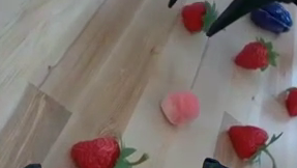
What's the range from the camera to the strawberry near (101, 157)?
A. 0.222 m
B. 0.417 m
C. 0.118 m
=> A.
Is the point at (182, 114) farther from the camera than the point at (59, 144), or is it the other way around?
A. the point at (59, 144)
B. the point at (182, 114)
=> B.
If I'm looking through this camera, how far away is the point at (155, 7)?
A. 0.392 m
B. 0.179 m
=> A.
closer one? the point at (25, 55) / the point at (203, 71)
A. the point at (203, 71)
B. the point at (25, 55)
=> B.
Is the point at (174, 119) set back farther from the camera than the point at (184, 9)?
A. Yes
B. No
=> B.
